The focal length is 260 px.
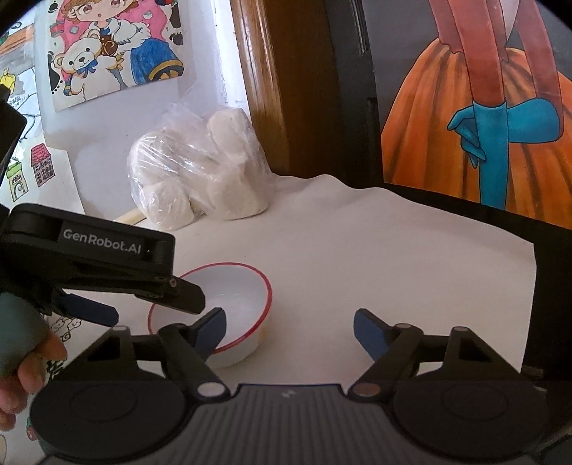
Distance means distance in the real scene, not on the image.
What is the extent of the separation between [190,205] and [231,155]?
9.5 centimetres

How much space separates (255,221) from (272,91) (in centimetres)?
25.0

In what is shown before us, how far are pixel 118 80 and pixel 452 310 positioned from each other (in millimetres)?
526

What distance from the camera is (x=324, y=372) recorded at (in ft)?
0.472

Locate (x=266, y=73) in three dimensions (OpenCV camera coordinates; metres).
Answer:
(-0.039, -0.300, 0.385)

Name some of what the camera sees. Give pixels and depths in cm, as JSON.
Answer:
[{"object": "bowl", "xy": [232, 290], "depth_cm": 19.2}]

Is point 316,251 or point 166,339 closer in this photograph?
point 166,339

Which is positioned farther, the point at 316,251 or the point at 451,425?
the point at 316,251

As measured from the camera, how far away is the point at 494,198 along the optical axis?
421 millimetres

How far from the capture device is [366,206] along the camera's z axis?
0.310m

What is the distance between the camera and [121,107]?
32.2 centimetres

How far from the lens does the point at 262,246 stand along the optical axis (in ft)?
0.900

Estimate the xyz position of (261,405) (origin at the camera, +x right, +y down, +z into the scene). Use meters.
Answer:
(-0.006, 0.034, 0.050)

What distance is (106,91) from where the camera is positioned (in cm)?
29.0

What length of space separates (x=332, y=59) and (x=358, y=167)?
277 millimetres

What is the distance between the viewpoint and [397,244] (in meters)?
0.239

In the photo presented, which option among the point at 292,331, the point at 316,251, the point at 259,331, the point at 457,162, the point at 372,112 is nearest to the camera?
the point at 259,331

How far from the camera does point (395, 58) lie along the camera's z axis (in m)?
0.406
